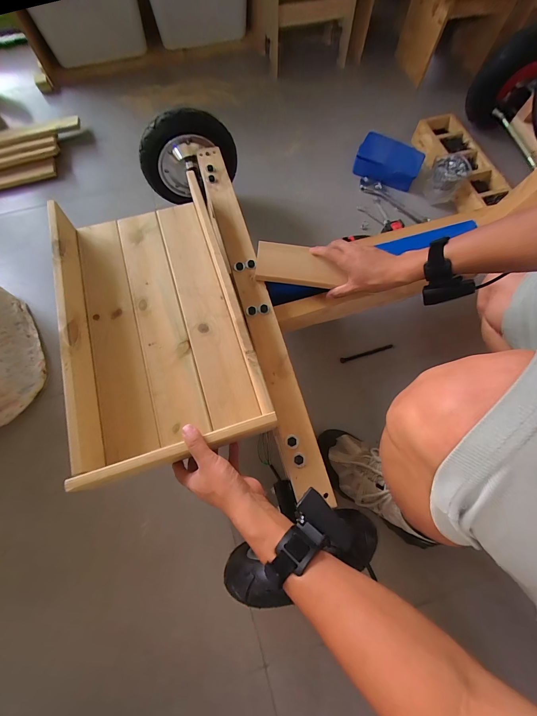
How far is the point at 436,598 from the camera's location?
0.542 meters

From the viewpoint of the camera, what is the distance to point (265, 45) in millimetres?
1031

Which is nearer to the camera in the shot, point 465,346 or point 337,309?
point 337,309

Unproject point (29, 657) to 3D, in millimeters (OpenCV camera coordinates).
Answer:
(-440, 551, 540)

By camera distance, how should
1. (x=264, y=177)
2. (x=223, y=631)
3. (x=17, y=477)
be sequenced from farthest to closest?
(x=264, y=177) → (x=17, y=477) → (x=223, y=631)

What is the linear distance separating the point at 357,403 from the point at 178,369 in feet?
1.374

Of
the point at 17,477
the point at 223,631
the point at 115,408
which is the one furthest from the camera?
the point at 17,477

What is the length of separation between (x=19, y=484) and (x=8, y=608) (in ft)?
0.733

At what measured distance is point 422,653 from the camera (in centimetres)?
24.0

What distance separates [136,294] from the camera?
560mm

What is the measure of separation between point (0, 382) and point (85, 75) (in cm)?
106.5

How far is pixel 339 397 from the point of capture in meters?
0.698

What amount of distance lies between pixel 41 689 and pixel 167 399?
0.579m

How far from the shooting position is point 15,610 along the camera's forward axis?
56.1cm

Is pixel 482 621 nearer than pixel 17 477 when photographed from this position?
Yes

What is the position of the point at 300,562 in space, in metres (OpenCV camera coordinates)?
(0.033, 0.208, 0.299)

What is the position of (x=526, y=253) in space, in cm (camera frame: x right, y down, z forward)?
(31.2, -12.7, 35.6)

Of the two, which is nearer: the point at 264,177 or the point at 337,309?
the point at 337,309

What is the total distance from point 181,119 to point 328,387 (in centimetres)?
68.2

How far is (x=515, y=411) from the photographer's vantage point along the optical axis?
0.554 feet

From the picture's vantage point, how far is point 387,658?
239 mm

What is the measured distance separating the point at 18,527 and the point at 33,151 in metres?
1.009

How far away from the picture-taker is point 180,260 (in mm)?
586
